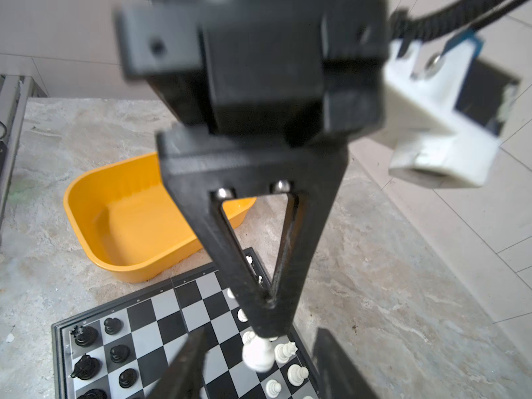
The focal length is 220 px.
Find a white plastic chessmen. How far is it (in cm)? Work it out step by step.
Location: (251, 355)
Opposite edges: (246, 365), (271, 345)
Size in the image = √((271 − 246)² + (365 − 345)²) = 32 px
Real size ≈ 1.5 cm
Distance = focal length × real size ÷ size in the image = 220 × 1.5 ÷ 32 = 10.3 cm
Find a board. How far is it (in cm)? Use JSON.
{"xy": [187, 302], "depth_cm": 28.8}
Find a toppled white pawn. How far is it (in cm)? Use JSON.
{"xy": [298, 373], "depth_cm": 26.6}
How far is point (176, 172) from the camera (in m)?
0.073
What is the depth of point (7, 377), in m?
0.225
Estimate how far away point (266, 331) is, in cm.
10.3
